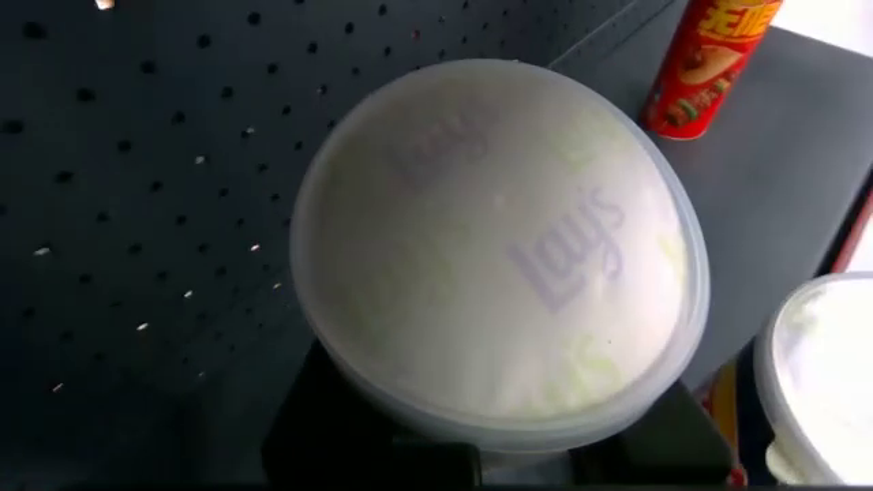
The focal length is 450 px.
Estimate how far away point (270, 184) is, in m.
0.26
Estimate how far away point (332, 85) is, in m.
0.26
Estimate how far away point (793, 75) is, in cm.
50.8
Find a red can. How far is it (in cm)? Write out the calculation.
Pixel: (703, 68)
Edge pixels: (672, 39), (737, 77)
Apparent size = sqrt((737 - 672)^2 + (77 - 39)^2) = 75 px
Physical size ≈ 6.5 cm
Distance from the camera = focal length * physical size / apparent size = 450 * 6.5 / 75 = 39.0 cm
